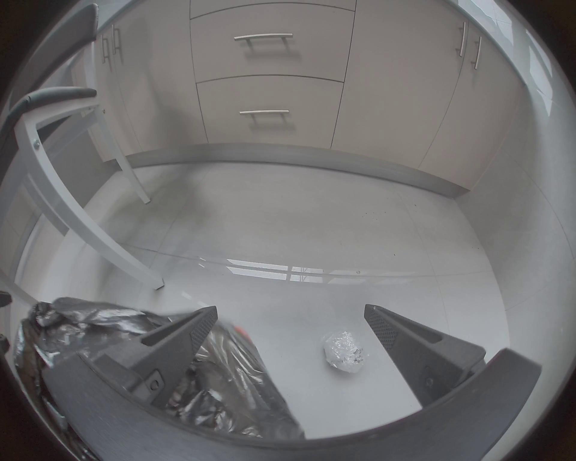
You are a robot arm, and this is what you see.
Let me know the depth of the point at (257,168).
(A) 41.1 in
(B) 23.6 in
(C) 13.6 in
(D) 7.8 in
(B)
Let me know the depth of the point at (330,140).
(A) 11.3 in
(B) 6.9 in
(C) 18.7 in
(C)
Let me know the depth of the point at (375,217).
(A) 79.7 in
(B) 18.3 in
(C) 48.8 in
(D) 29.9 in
(B)
